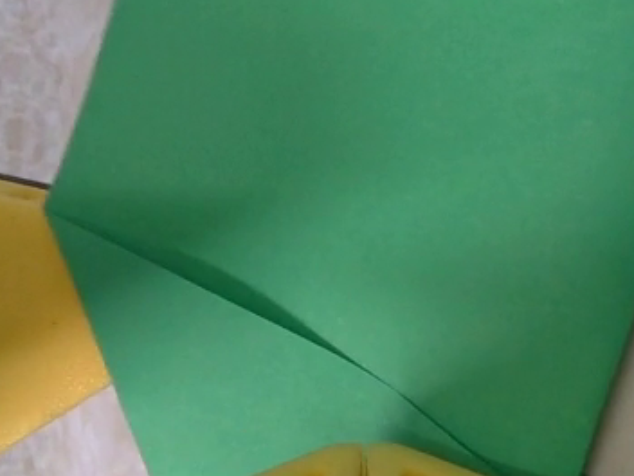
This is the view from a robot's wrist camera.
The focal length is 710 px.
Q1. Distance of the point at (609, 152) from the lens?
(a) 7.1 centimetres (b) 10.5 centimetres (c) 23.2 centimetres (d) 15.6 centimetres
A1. a

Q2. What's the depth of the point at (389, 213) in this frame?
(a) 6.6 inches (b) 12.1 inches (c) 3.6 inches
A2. c

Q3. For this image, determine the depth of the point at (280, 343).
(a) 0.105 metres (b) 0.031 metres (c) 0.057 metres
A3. a

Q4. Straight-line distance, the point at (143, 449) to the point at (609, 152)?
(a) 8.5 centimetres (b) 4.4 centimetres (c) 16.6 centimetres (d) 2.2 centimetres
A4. a

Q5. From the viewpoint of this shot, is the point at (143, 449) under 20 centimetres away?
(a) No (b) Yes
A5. b

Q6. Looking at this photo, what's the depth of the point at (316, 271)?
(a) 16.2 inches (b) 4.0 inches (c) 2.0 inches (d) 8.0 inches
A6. b

